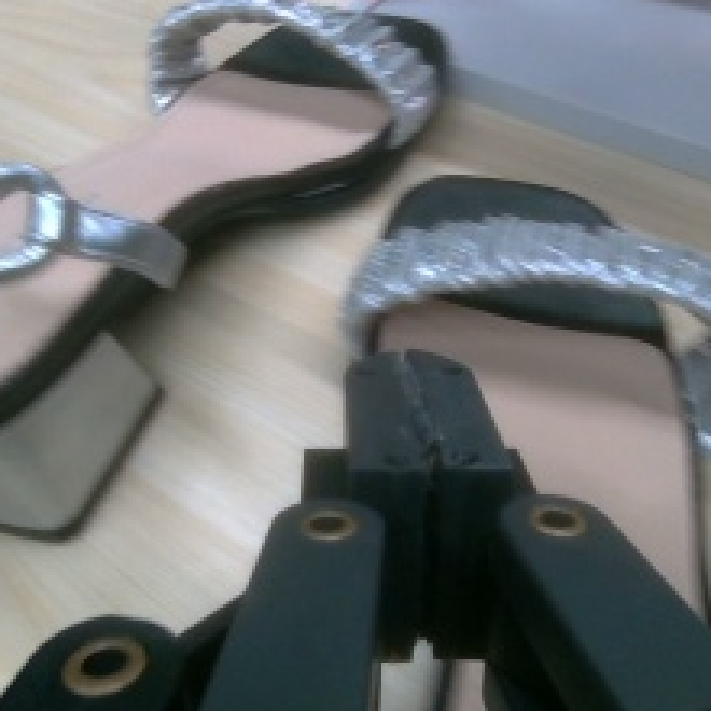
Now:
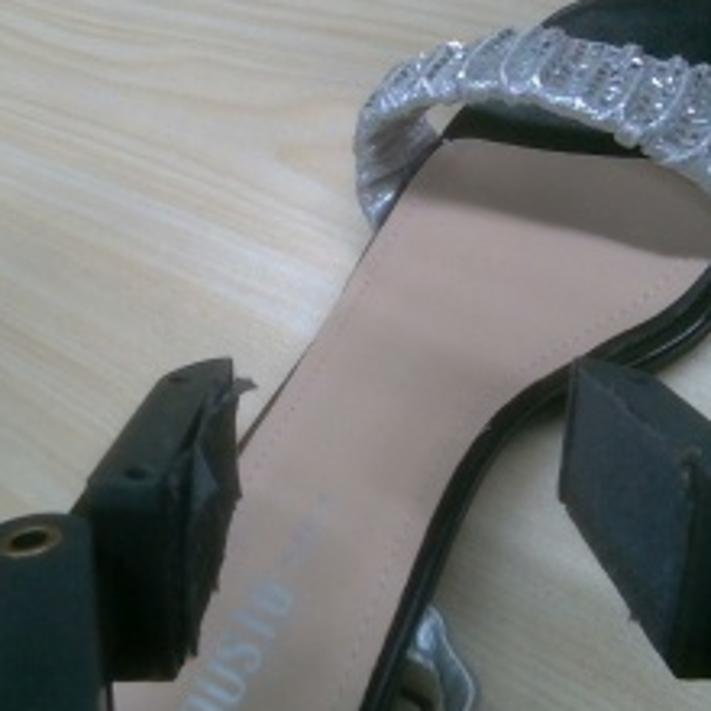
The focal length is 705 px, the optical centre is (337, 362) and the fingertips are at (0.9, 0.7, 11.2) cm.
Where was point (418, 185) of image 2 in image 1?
[194, 92]
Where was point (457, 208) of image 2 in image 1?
[219, 103]
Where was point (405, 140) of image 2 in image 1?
[187, 57]
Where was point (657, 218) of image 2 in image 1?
[348, 114]
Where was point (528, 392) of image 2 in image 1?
[246, 182]
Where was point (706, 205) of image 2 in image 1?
[379, 107]
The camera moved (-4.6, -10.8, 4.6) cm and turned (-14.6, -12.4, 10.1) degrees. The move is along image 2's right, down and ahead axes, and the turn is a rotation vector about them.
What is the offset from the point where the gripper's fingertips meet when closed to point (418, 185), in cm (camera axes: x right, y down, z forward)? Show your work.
In image 1: (194, 92)
Lens distortion: small
Corrected for the turn = (194, 92) rotated by (14.6, 12.4, -10.1) degrees = (273, -108)
Shift in y = -108 − 185 = -293 px
Pixels from centre = -108 − 362 = -470 px
Depth = (focal length × move down − pixels from centre × move ahead) ÷ shift = (705 × (-10.8) − (-470) × 4.6) ÷ (-293) = (-7614 − (-2162)) ÷ (-293) = -5452 ÷ (-293) = 18.6 cm
Right of the camera = (x − centre x) × depth ÷ focal length = (418 − 337) × 18.6 ÷ 705 = 2.1 cm
Down from the camera = (y − centre y) × depth ÷ focal length = (185 − 362) × 18.6 ÷ 705 = -4.7 cm
Offset = (right, down, depth) − fingertips = (2.1, -4.7, 18.6) − (0.9, 0.7, 11.2) = (1.2, -5.4, 7.4) cm
Would closing now pinch that exact spot? no
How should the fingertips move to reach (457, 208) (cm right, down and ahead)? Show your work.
In image 1: (219, 103)
Lens distortion: small
Corrected for the turn = (219, 103) rotated by (14.6, 12.4, -10.1) degrees = (302, -103)
Shift in y = -103 − 208 = -311 px
Pixels from centre = -103 − 362 = -465 px
Depth = (focal length × move down − pixels from centre × move ahead) ÷ shift = (705 × (-10.8) − (-465) × 4.6) ÷ (-311) = (-7614 − (-2139)) ÷ (-311) = -5475 ÷ (-311) = 17.6 cm
Right of the camera = (x − centre x) × depth ÷ focal length = (457 − 337) × 17.6 ÷ 705 = 3.0 cm
Down from the camera = (y − centre y) × depth ÷ focal length = (208 − 362) × 17.6 ÷ 705 = -3.8 cm
Offset = (right, down, depth) − fingertips = (3.0, -3.8, 17.6) − (0.9, 0.7, 11.2) = (2.1, -4.5, 6.4) cm
Would closing now pinch that exact spot? no
